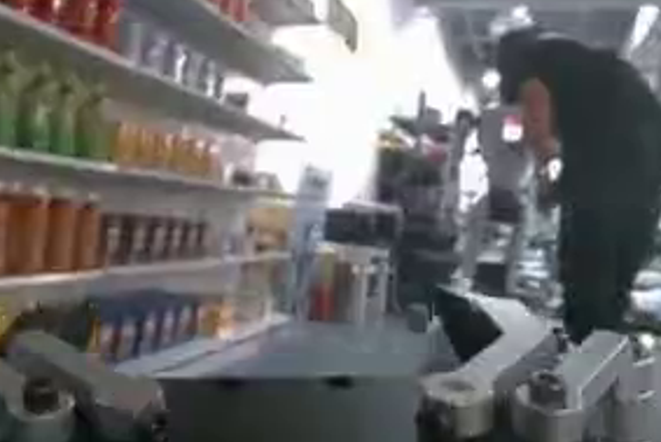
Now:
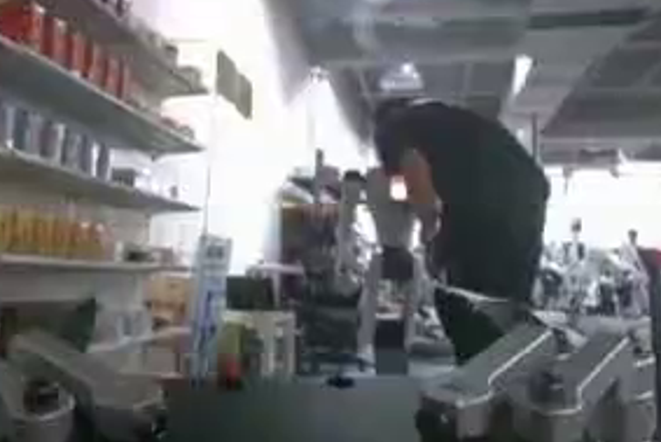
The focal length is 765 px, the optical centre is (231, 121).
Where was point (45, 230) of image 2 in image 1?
[164, 146]
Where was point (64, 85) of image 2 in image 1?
[188, 6]
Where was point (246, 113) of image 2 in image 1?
[352, 48]
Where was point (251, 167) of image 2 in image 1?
[355, 101]
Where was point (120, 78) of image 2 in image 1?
[239, 3]
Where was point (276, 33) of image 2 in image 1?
out of view
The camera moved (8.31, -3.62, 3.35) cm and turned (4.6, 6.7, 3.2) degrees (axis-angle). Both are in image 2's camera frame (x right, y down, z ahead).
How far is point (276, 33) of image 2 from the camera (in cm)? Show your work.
In image 1: out of view, so can't triangulate
Depth ~ 485.7 cm
